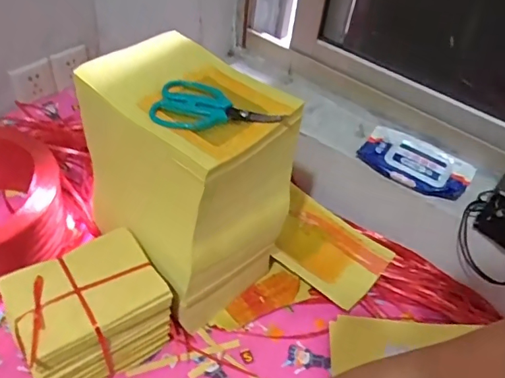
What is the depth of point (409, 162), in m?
0.77
